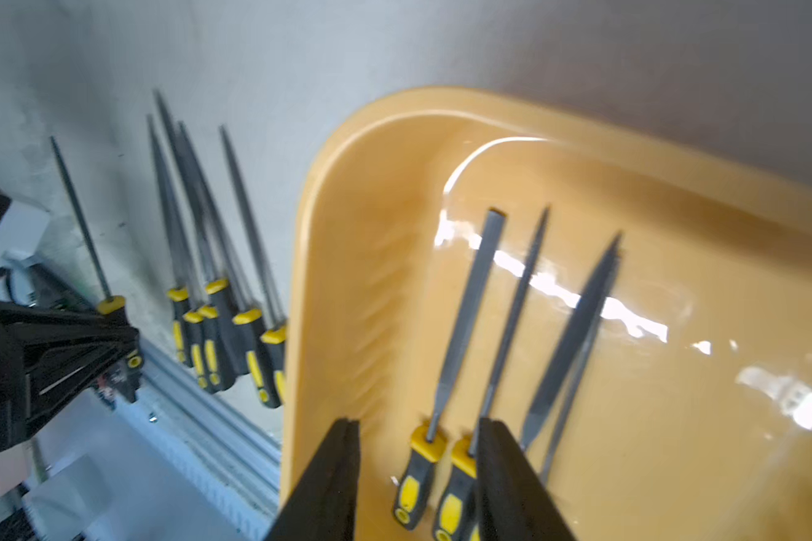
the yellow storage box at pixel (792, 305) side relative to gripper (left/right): right
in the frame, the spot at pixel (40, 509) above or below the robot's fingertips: below
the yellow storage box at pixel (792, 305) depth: 118 millimetres
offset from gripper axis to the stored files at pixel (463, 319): 18 millimetres right, 28 millimetres down
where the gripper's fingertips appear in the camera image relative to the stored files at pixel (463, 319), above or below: below
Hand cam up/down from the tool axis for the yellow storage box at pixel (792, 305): up
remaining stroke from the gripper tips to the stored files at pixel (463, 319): 76 millimetres
